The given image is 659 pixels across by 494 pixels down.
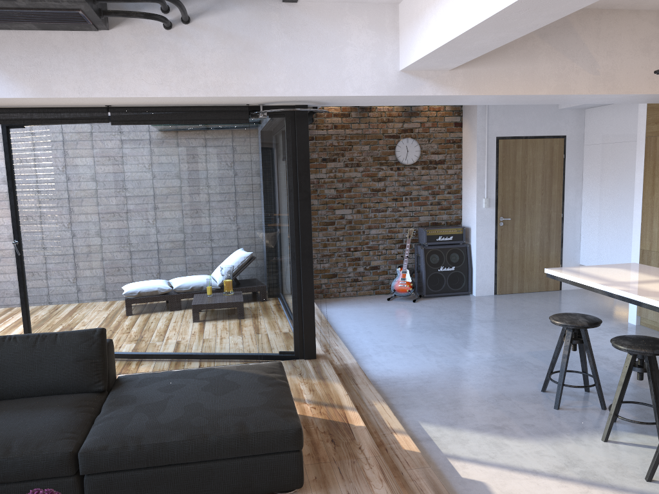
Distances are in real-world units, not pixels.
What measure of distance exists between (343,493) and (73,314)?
324cm

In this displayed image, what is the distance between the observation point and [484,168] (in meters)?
7.54

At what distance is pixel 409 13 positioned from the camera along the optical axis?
3.75 meters

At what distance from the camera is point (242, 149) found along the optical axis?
4.56 meters

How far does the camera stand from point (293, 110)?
4.22 metres

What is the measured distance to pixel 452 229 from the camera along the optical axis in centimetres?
774

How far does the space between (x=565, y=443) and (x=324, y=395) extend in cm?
158

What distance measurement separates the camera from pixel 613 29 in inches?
168

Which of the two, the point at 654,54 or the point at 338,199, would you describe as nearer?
the point at 654,54

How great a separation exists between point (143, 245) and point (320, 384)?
75.1 inches

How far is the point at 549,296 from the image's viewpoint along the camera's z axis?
764 centimetres

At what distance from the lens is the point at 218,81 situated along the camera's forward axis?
3809 mm

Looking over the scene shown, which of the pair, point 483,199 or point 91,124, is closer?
point 91,124

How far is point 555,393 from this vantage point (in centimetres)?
438

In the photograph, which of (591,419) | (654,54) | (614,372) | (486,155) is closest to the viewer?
(591,419)

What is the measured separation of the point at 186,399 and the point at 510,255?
19.1ft

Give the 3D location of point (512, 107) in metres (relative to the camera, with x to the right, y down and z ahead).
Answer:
(2.40, -1.94, 7.49)

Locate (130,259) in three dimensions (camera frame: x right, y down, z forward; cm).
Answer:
(-168, 3, 481)

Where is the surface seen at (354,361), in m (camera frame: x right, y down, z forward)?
(0.22, 0.92, 4.93)

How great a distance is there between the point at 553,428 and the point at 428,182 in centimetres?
465

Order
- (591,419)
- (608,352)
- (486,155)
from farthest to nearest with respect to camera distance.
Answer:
(486,155), (608,352), (591,419)

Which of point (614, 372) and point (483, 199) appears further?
point (483, 199)

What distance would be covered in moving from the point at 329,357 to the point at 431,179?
12.3 ft
